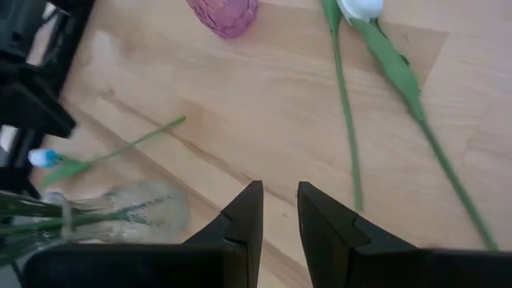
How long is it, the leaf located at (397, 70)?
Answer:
approximately 89mm
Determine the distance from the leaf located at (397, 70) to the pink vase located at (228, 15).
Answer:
approximately 183mm
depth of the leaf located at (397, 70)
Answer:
approximately 209mm
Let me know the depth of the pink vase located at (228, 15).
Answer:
approximately 283mm
